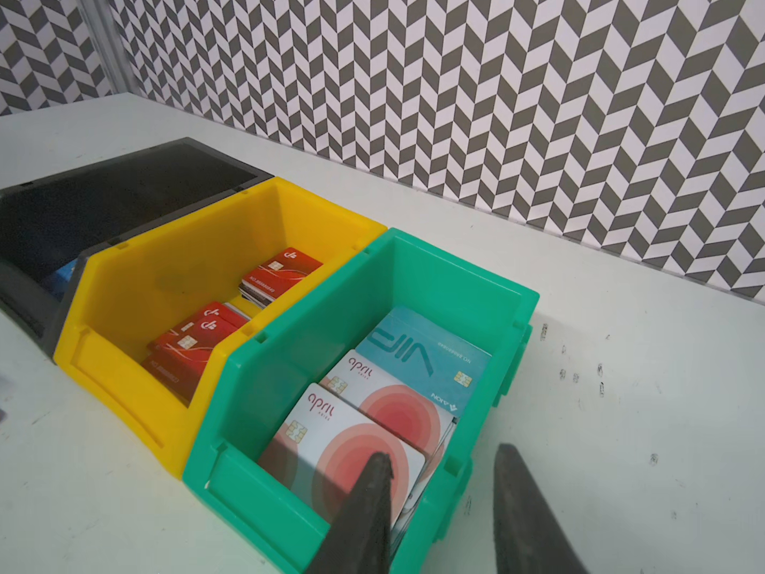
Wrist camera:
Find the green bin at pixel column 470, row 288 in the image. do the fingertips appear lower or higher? lower
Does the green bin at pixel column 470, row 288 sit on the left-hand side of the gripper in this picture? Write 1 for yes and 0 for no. 0
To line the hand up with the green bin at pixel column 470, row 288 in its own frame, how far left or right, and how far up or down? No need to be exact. right 4 cm, down 4 cm
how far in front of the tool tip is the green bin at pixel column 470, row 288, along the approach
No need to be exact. approximately 17 cm
